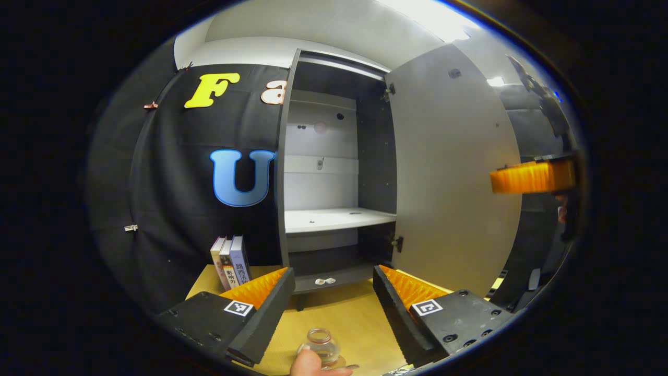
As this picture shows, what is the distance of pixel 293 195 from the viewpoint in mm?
673

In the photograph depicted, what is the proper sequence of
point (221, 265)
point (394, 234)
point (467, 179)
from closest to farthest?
1. point (467, 179)
2. point (221, 265)
3. point (394, 234)

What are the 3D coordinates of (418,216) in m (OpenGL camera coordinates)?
(0.247, -0.086, -0.427)

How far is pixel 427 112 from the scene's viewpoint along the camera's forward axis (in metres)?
0.37

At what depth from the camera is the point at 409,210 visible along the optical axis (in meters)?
0.46

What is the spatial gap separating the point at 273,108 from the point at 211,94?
416 millimetres

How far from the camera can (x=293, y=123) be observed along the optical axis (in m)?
0.66

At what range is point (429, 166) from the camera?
39.6 cm

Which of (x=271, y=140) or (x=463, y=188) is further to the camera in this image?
(x=271, y=140)

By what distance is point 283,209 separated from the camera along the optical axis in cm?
36.5

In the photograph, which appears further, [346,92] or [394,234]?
[346,92]

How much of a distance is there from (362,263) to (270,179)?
1.966ft

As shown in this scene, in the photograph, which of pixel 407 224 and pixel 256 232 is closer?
pixel 407 224

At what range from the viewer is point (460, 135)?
0.29 meters

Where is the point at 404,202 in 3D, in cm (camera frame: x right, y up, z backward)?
(22.3, -4.6, -48.5)

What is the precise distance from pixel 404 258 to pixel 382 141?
48.1 cm

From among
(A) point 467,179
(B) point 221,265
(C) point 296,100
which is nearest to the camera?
(A) point 467,179

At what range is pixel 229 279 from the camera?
352mm

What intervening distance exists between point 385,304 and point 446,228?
0.35 meters

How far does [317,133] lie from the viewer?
2.314ft

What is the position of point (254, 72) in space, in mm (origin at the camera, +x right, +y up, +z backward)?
(-501, 862, -729)

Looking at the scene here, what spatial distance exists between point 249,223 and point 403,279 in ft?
2.55

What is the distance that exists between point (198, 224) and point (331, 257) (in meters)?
0.66
